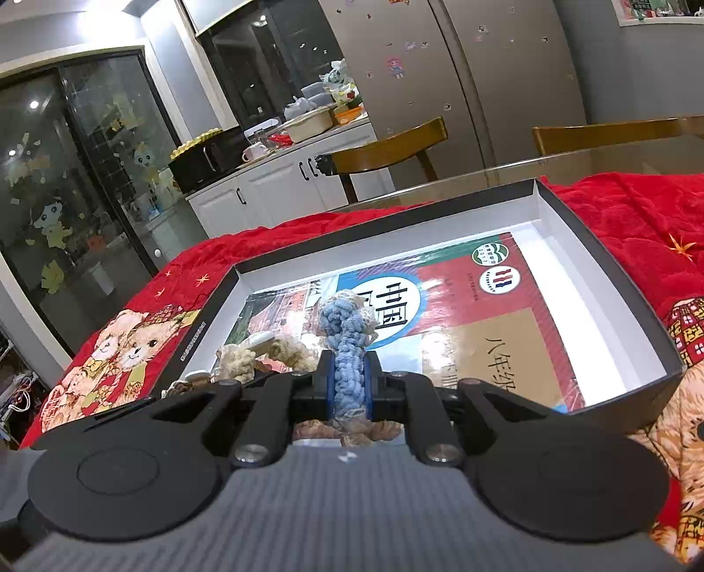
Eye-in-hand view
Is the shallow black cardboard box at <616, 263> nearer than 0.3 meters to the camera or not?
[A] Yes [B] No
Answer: A
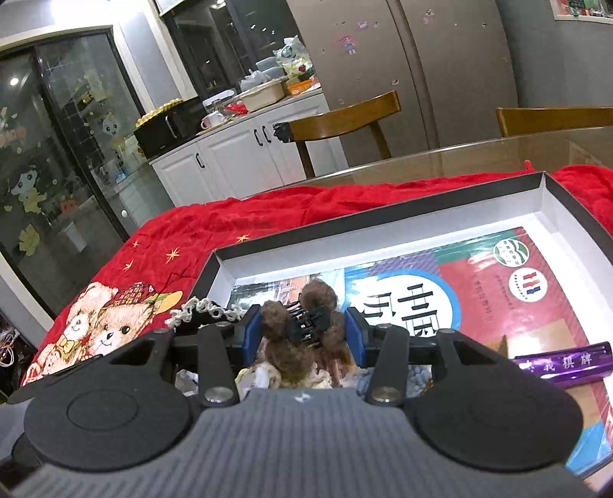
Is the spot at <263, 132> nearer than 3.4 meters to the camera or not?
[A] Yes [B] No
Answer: A
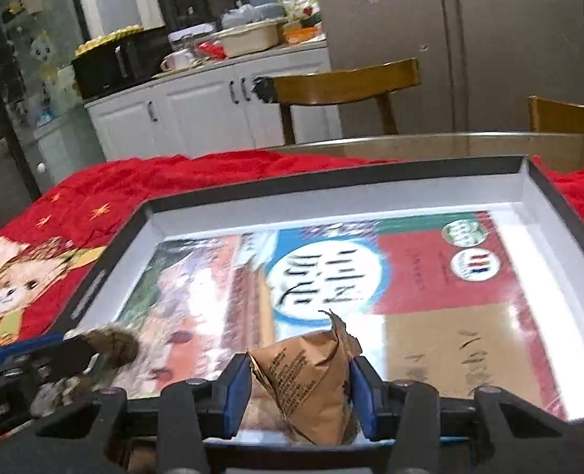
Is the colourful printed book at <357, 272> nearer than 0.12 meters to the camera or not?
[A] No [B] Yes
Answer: A
